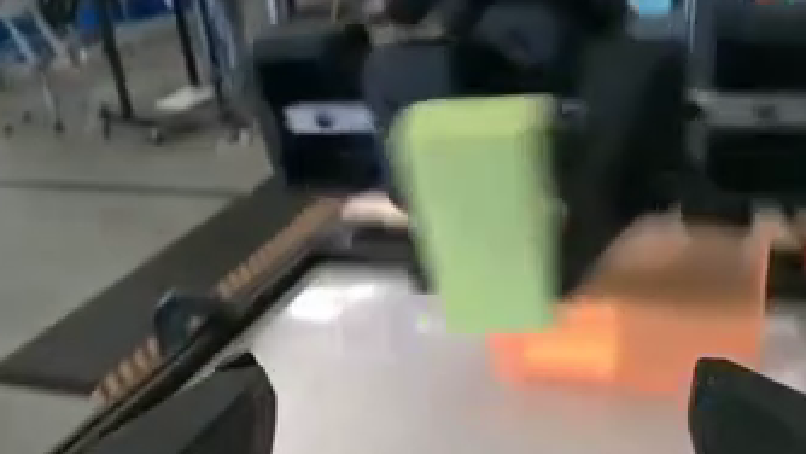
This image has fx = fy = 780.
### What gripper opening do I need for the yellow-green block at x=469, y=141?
~33 mm.

